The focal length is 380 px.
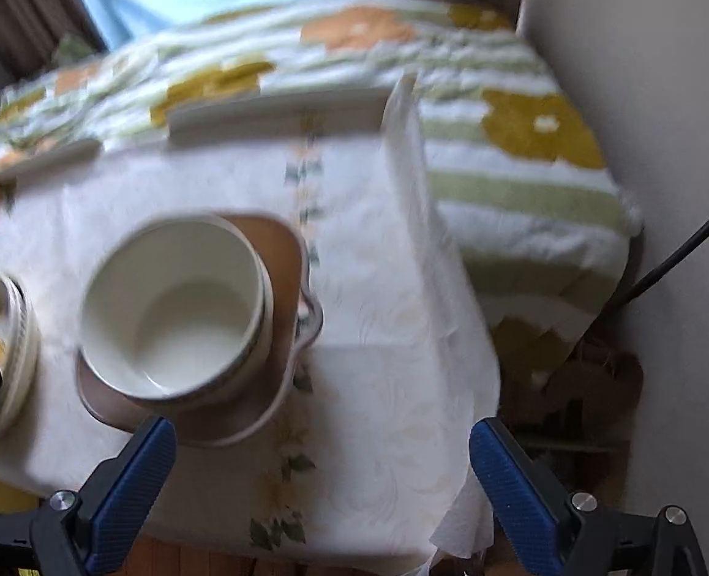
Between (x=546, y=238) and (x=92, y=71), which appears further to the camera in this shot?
(x=92, y=71)

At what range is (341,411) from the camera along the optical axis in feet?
0.751

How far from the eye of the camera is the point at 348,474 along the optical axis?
0.687ft

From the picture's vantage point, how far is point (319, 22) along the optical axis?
86.2 centimetres

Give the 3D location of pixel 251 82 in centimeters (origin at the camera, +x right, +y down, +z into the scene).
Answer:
(-21.8, -46.7, 73.0)

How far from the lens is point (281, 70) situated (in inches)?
29.42

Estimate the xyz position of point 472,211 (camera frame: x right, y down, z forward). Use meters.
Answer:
(0.179, -0.117, 0.541)

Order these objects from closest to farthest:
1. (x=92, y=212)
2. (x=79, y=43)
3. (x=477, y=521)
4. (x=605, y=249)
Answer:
(x=477, y=521) → (x=92, y=212) → (x=605, y=249) → (x=79, y=43)

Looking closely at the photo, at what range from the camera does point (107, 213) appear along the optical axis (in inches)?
12.94

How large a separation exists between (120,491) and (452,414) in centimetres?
19.6

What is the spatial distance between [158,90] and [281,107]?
64.9 cm

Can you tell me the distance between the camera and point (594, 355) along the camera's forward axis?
647 mm

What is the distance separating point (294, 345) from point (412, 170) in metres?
0.175

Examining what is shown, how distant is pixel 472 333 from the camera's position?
211 millimetres

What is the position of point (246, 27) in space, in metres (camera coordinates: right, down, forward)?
(-0.295, -0.783, 0.883)

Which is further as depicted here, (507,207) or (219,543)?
(507,207)

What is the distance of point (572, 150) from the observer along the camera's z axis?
578 millimetres

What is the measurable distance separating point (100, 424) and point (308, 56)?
86.3cm

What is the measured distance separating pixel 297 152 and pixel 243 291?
0.182 meters

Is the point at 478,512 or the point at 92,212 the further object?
the point at 92,212

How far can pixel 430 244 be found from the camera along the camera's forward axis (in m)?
0.246

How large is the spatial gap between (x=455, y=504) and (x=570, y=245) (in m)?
0.485

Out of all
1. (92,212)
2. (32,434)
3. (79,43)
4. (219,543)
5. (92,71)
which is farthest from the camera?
(79,43)
